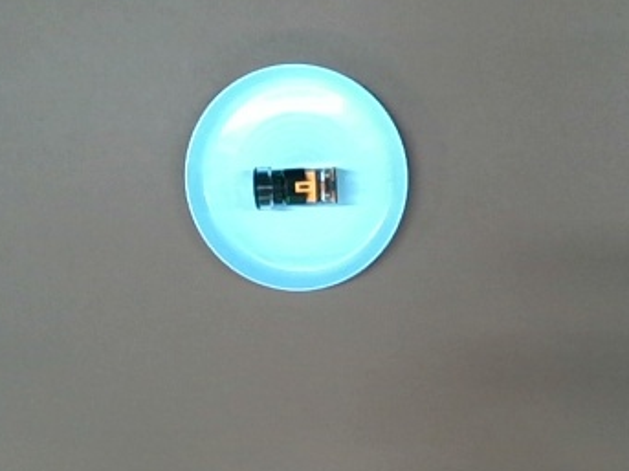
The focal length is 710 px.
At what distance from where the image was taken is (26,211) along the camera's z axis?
25.37 inches

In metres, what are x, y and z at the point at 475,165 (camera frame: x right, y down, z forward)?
(0.134, -0.057, 0.585)

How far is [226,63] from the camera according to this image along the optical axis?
605 millimetres

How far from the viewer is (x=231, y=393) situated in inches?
25.08

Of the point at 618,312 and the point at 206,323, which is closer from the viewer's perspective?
the point at 618,312

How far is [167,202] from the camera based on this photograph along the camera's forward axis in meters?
0.626

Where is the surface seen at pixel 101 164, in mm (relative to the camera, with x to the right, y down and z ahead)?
(-180, -60, 630)

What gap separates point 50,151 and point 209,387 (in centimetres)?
24.7

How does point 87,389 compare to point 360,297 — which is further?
point 87,389

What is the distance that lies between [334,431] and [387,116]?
27.9 cm

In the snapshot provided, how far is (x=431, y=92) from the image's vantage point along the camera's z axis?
1.916ft

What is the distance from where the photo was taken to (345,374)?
62.1 cm

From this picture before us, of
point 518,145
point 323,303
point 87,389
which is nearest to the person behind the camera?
point 518,145

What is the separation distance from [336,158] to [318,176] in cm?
3.1

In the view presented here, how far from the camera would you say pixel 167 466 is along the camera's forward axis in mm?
654

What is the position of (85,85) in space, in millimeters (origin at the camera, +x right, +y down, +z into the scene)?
(-191, -125, 624)

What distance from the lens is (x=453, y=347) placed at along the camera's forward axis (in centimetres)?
60.4

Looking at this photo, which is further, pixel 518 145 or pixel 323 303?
pixel 323 303

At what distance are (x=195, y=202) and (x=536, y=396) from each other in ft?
1.103

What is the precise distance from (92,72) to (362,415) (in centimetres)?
37.3

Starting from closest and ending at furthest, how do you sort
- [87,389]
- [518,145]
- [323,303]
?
[518,145] < [323,303] < [87,389]

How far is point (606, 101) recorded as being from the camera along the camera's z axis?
1.851 feet

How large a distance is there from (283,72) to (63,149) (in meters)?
0.204
